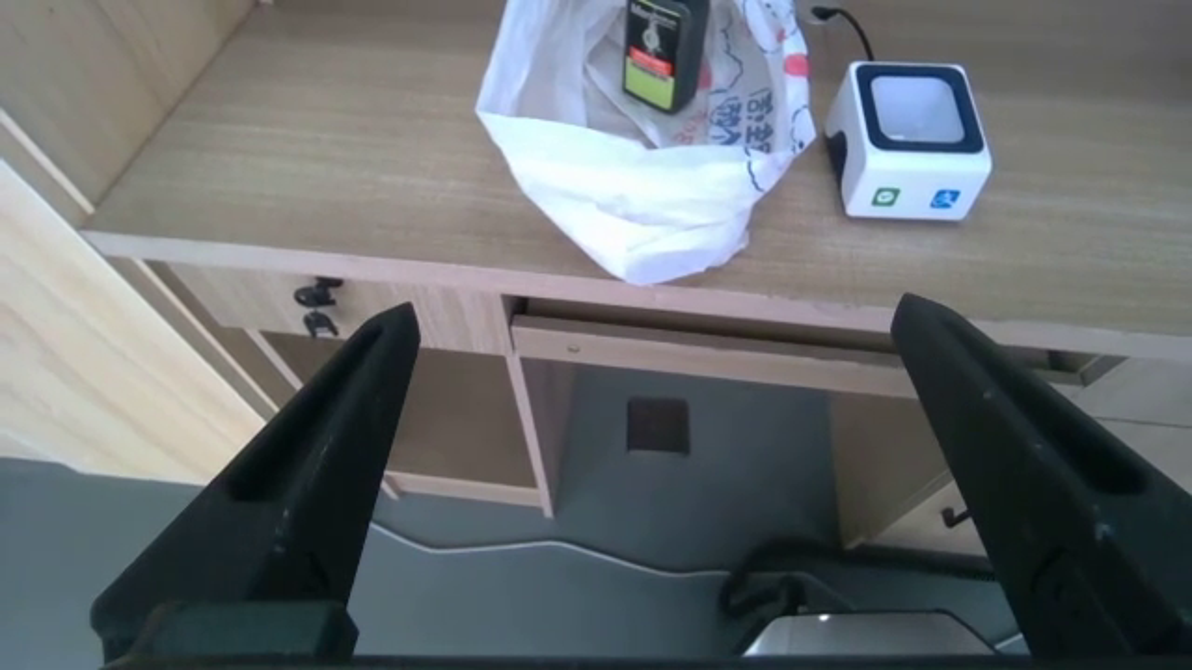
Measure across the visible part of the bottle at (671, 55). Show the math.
Physical size ≈ 6.3 cm
Endpoints: (626, 53), (701, 57)
Size in the image = sqrt((701 - 626)^2 + (57 - 53)^2) = 75 px
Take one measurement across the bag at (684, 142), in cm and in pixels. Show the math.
Physical size ≈ 22.1 cm
Endpoints: (496, 142), (809, 142)
Size in the image = 809 - 496 = 313 px
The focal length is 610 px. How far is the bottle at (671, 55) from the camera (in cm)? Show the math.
Depth = focal length * physical size / size in the image = 610 * 6.3 / 75 = 51.2 cm
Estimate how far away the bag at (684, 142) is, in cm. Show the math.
Depth = focal length * physical size / size in the image = 610 * 22.1 / 313 = 43.1 cm
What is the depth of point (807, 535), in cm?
106.0
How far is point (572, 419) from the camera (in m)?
1.17
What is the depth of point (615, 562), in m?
1.03
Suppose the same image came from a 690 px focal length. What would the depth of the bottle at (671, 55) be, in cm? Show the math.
Depth = focal length * physical size / size in the image = 690 * 6.3 / 75 = 58.0 cm
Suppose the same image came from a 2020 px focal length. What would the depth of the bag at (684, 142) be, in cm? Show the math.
Depth = focal length * physical size / size in the image = 2020 * 22.1 / 313 = 142.6 cm
